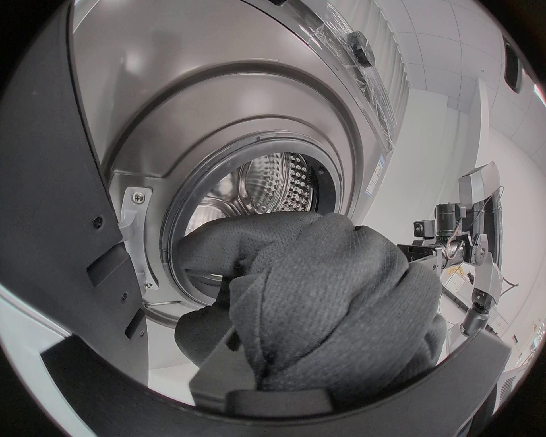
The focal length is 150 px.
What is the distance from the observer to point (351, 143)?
215 millimetres

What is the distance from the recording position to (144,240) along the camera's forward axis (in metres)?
0.115

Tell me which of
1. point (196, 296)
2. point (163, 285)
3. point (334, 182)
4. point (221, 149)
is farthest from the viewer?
point (334, 182)

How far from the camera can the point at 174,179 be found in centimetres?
11.0

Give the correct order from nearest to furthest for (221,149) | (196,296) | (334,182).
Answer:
(221,149) → (196,296) → (334,182)

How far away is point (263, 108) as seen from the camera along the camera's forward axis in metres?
0.122

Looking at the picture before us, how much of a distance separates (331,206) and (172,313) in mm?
341

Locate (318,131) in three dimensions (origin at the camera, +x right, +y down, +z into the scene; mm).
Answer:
(60, -114, 172)

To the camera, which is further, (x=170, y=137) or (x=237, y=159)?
(x=237, y=159)

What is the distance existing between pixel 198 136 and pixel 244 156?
0.045m

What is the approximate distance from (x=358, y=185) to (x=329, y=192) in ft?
0.290

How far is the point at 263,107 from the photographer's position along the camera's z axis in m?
0.121

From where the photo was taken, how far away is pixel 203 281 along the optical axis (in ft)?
0.802

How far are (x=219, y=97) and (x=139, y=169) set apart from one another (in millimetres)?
88

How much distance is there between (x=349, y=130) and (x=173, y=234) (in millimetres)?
275

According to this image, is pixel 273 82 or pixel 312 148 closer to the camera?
pixel 273 82

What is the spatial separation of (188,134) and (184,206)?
0.207 ft

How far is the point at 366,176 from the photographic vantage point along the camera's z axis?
29.3 centimetres

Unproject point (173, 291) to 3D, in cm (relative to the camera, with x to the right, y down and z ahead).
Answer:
(-13.2, 9.8, 16.2)

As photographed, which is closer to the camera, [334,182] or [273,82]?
[273,82]

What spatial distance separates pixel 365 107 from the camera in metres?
0.178

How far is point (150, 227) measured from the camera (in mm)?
114

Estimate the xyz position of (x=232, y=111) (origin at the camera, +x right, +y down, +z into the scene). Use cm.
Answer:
(-3.5, -9.2, 11.0)
